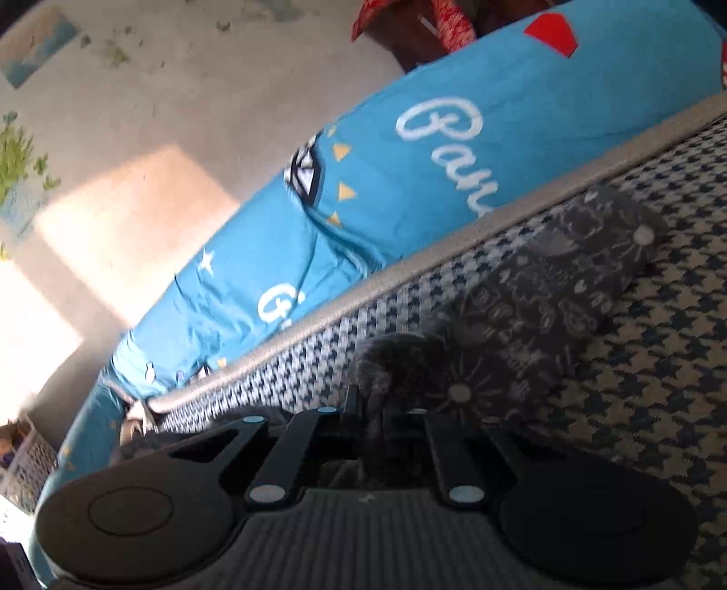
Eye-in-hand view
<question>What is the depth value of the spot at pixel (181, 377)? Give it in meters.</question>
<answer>Close to 0.570 meters.</answer>
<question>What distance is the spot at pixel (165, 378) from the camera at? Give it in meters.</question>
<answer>0.606 meters from the camera.</answer>
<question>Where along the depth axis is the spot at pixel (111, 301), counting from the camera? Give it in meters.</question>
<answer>Around 0.776 meters.</answer>
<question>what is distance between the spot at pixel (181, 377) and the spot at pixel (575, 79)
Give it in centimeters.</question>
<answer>I get 74.7 centimeters.</answer>
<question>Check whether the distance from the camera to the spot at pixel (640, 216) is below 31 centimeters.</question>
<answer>Yes</answer>
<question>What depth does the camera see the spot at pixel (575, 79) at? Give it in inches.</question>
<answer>Estimated at 8.9 inches.</answer>
